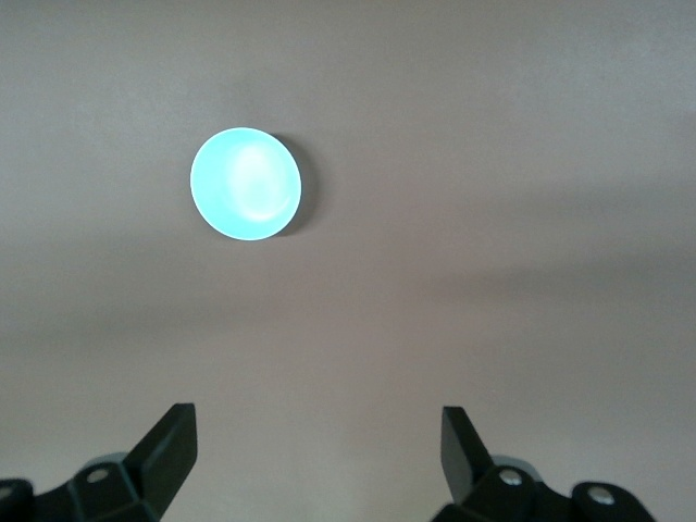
**Does point (619, 235) lie beyond 72 cm of the camera? True or false?**
false

**If I'm looking through this camera, how far away is point (659, 26) in cm?**
42.3 cm

**Distance of point (212, 314) from the lens in cm?**
54.3 cm

